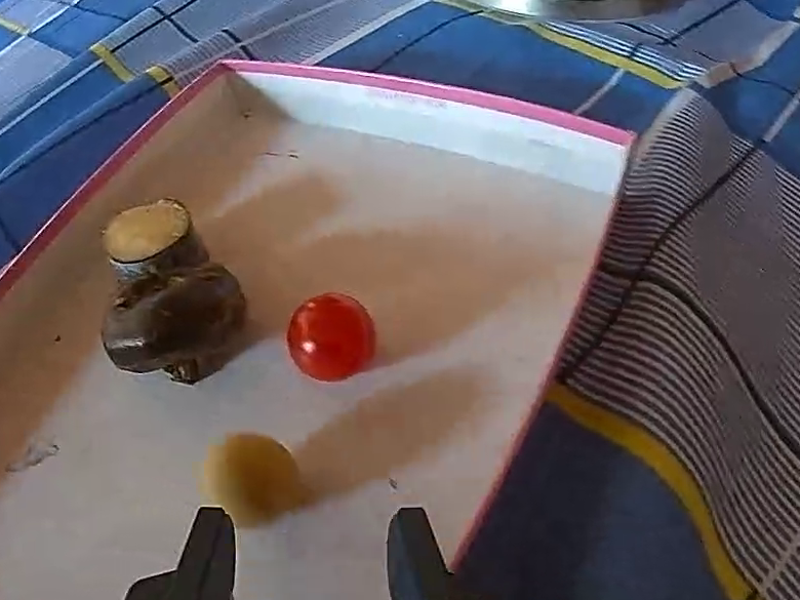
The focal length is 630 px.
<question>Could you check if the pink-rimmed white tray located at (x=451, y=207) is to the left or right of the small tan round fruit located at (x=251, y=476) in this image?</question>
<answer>right</answer>
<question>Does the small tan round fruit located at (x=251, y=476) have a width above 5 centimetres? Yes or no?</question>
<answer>No.</answer>
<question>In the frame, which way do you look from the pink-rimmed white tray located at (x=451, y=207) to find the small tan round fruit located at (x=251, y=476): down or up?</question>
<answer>down</answer>
